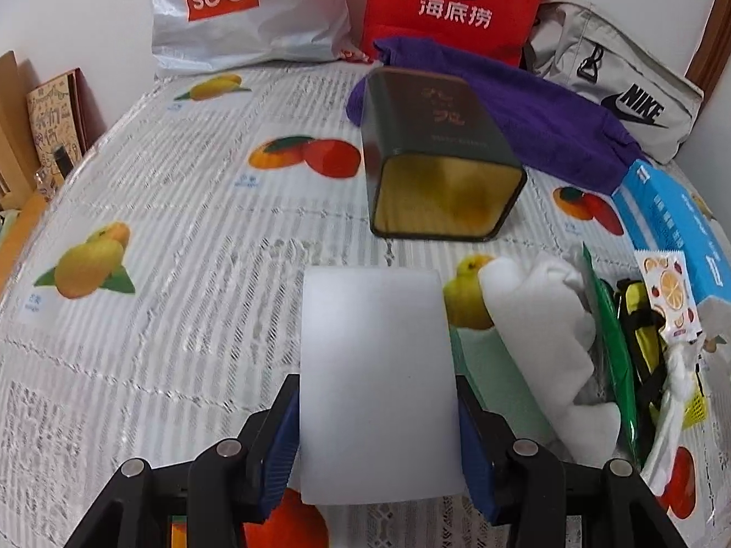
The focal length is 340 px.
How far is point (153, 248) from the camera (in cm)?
17.2
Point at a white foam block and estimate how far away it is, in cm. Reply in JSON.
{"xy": [375, 382], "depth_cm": 9.9}
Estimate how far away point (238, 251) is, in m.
0.179
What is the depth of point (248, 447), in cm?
7.5
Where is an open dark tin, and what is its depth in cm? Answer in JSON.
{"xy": [438, 165], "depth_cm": 15.4}
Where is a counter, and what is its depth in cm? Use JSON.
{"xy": [161, 267], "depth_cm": 16.6}
